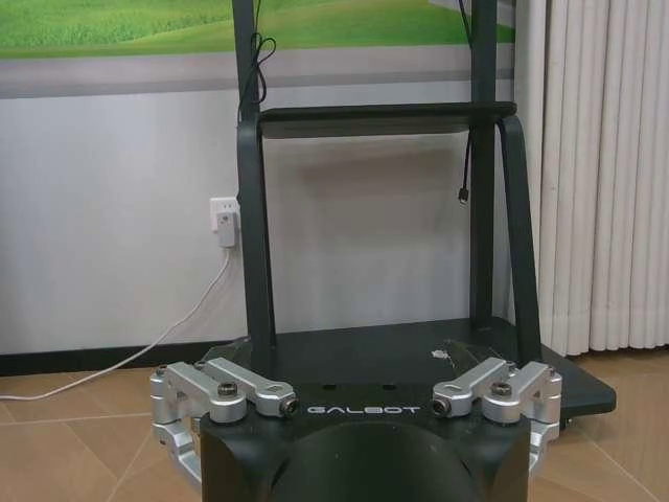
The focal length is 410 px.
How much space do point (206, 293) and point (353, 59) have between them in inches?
27.19

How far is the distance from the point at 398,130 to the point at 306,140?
238 mm

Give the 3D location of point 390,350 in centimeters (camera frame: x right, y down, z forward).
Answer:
(13.5, 21.5, 90.7)

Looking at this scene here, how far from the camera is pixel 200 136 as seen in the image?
0.993 m

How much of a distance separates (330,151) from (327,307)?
1.328 feet

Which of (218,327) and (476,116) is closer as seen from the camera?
(476,116)

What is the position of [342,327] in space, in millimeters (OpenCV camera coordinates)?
(34, 199, 1100)

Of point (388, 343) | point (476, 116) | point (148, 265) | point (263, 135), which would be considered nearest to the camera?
point (476, 116)

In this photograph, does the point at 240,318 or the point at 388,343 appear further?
the point at 240,318

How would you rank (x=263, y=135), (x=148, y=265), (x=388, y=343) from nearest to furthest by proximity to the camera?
(x=263, y=135) < (x=388, y=343) < (x=148, y=265)

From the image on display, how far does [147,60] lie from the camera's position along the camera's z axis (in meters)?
0.956

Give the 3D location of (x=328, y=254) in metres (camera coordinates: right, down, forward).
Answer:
(-0.003, 0.002, 1.062)

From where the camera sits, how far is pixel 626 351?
40.39 inches

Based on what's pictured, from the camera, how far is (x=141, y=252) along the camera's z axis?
103.1cm

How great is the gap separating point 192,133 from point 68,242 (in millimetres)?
416

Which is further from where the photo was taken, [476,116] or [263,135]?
[263,135]

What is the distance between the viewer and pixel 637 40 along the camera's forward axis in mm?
874

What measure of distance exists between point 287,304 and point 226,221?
269 mm

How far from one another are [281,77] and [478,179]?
525 millimetres

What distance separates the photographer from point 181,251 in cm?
103.7

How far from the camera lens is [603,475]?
62.8cm

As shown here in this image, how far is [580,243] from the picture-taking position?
3.072ft

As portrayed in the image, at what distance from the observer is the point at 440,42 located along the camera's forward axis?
992 mm
